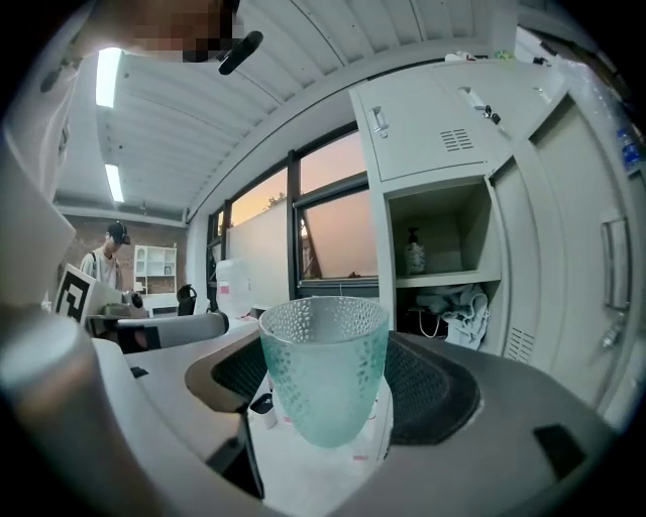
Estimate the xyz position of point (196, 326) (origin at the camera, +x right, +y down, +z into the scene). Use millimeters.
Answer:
(-112, 61, 105)

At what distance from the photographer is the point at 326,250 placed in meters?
1.397

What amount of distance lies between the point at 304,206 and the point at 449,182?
4.266 ft

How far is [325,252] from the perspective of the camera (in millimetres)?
1402

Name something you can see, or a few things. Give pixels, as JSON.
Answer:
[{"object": "clear teal cup", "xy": [325, 373]}]

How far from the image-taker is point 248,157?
1.585 metres

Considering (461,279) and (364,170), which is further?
(364,170)

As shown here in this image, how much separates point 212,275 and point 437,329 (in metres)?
3.568

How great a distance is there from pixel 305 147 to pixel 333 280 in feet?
4.785

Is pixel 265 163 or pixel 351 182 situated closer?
pixel 351 182

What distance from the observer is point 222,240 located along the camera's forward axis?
7.732 feet

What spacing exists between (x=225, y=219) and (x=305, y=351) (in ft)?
9.846

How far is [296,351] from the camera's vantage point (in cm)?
6.1

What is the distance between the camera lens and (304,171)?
61.20 inches

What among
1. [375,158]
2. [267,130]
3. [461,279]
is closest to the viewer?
[461,279]

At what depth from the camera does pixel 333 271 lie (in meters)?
1.375

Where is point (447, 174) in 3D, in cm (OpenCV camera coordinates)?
(27.2, -18.3, 25.3)

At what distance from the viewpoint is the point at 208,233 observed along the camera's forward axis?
2.856 meters
